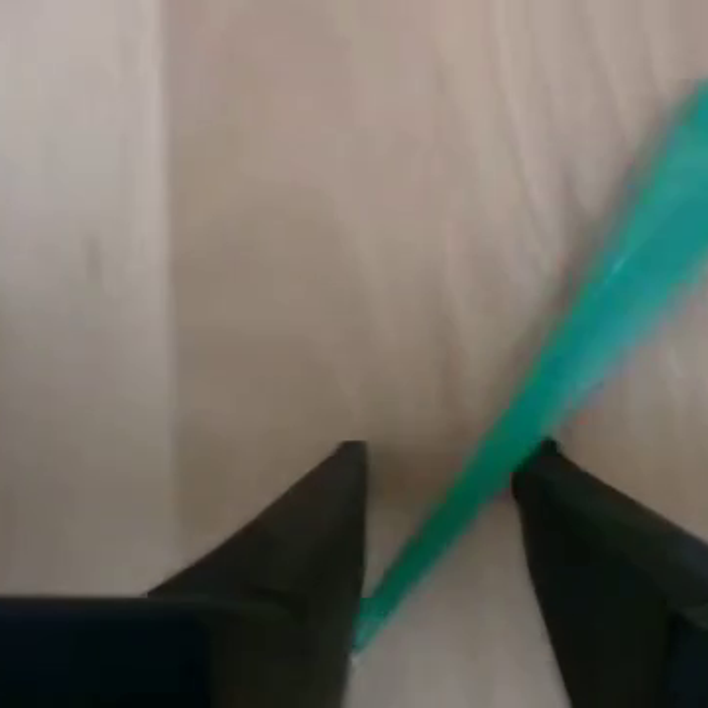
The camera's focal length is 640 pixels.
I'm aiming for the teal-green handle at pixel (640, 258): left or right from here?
right

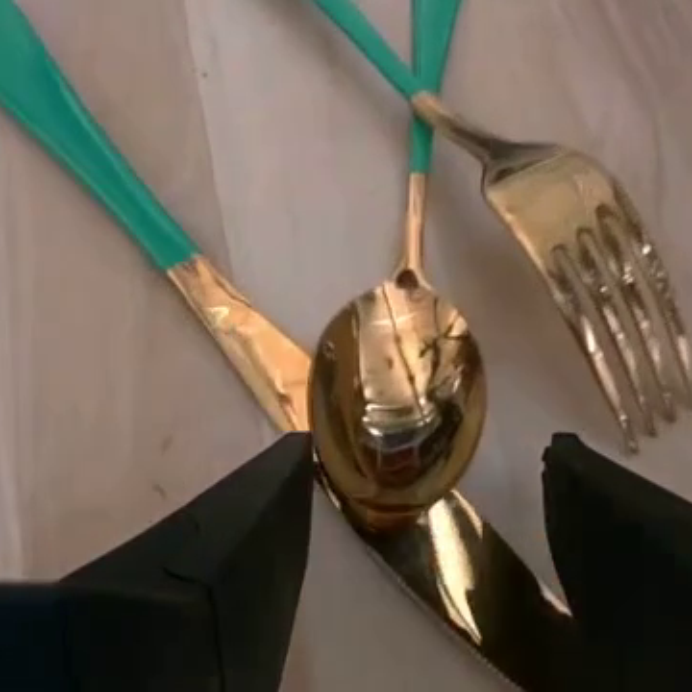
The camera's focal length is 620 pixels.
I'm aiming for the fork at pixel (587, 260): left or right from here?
right

